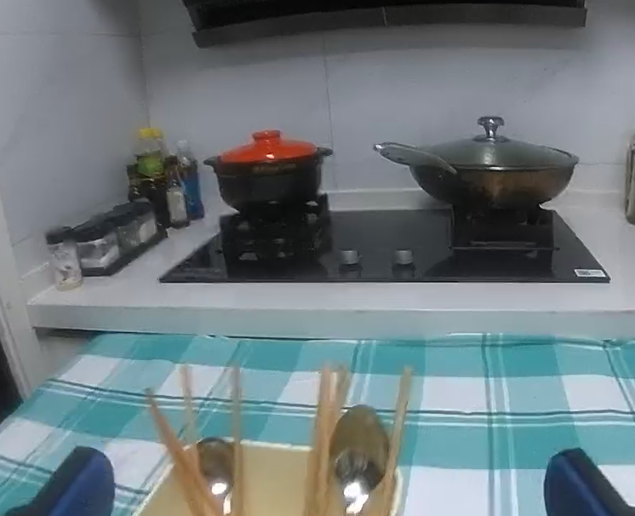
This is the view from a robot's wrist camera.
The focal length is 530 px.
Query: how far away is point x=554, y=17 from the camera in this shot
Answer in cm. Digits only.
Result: 95.3
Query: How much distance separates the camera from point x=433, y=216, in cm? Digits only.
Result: 113.2
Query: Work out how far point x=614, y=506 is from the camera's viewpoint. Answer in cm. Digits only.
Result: 8.4
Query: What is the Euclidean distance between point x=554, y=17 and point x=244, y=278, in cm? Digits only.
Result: 83.9
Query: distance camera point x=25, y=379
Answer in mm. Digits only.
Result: 851
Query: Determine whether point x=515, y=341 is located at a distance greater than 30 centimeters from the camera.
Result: Yes.
